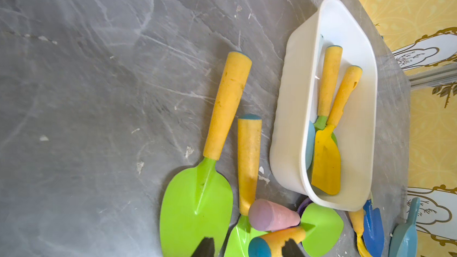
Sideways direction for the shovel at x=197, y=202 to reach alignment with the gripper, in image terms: right.
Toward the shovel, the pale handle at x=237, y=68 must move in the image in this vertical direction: down.
